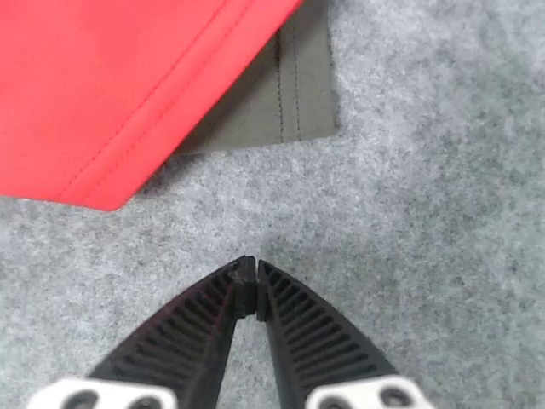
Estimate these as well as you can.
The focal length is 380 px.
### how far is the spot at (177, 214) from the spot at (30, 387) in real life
It comes to 7.9 cm.

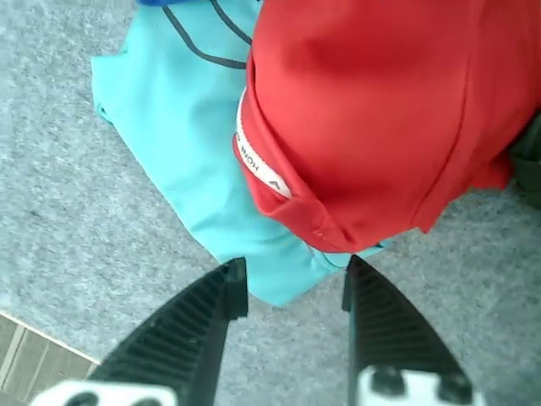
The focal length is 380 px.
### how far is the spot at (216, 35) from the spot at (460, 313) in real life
It comes to 20.3 cm.

